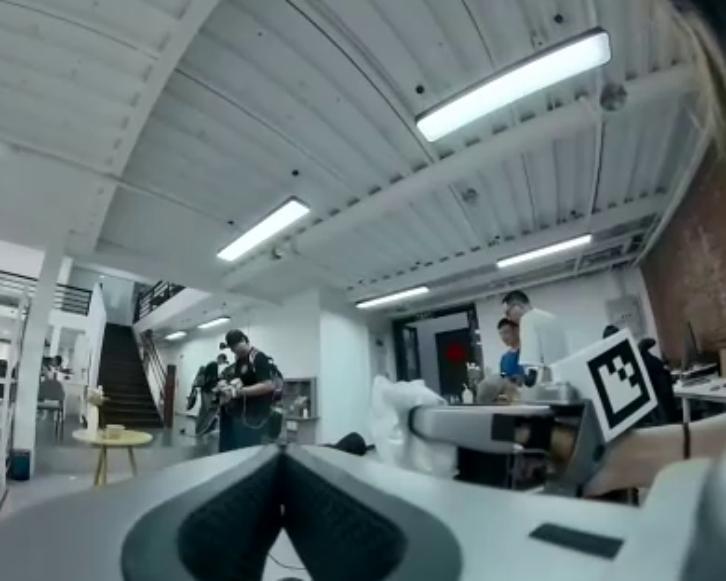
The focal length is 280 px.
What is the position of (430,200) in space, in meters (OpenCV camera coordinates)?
(0.720, -0.925, 2.942)

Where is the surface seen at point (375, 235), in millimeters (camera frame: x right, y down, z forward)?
(157, -667, 3473)

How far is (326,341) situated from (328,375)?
1.703 feet

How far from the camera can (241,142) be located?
1.85 meters

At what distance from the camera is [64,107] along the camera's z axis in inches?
39.81

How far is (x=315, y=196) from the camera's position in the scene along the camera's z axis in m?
2.60

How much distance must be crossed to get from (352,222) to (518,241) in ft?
8.12

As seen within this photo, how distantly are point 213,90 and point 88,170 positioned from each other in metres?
1.22

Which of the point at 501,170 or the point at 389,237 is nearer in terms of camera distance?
the point at 501,170

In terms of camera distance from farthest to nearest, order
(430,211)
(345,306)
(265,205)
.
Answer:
(345,306) → (430,211) → (265,205)

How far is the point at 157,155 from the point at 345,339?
147.36 inches

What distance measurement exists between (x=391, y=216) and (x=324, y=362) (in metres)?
2.33

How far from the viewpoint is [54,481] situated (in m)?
1.26

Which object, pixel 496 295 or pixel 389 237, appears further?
pixel 496 295

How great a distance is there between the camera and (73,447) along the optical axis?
1.73m

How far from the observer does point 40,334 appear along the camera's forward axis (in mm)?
1654

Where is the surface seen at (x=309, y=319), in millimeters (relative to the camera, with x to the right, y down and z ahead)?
(-817, 453, 4330)

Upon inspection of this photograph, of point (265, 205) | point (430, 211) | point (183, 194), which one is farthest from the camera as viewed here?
point (430, 211)

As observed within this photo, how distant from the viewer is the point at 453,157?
2.32m

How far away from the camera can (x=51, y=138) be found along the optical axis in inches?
44.63

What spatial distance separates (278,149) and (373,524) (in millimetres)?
2353

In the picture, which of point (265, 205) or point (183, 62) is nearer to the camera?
point (183, 62)

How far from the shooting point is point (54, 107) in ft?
3.18
